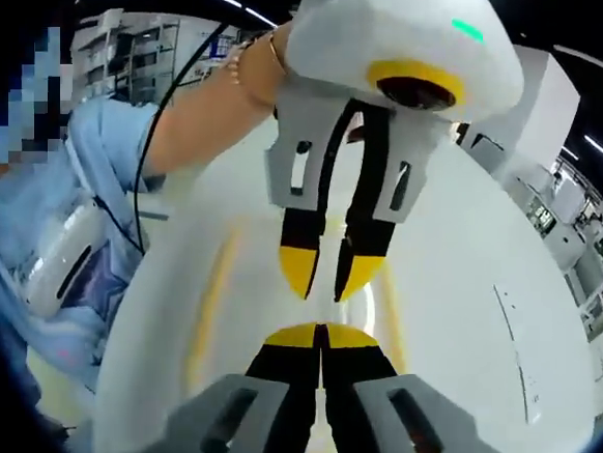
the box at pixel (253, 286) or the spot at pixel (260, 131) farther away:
the spot at pixel (260, 131)
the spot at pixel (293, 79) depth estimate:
3.2 inches
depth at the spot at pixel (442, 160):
29.7 inches
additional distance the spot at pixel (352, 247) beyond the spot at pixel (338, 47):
3.2 inches
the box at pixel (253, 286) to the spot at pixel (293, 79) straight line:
8.4 inches
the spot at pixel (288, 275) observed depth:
5.2 inches
